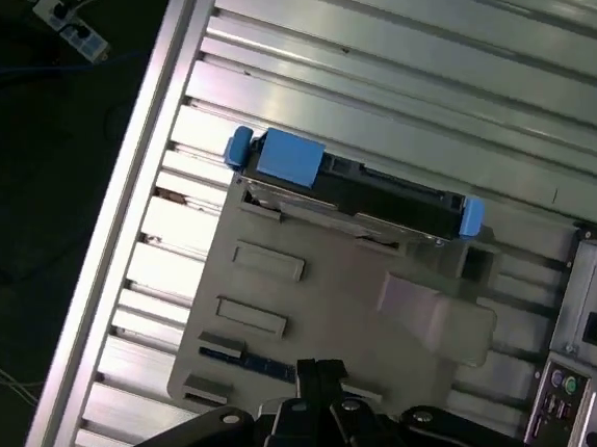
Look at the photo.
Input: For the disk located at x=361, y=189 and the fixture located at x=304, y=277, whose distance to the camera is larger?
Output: fixture
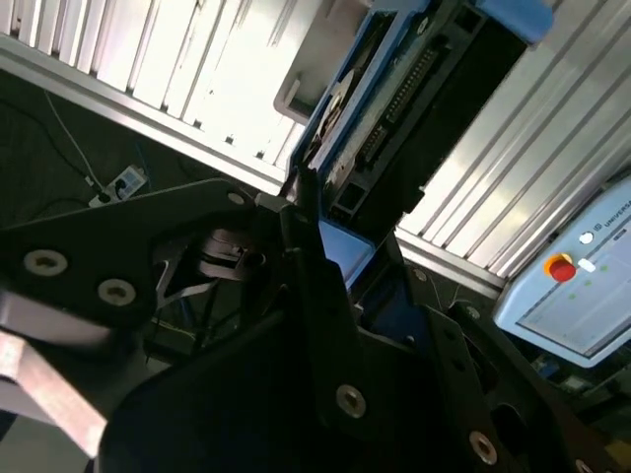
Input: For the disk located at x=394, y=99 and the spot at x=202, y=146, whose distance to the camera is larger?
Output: spot at x=202, y=146
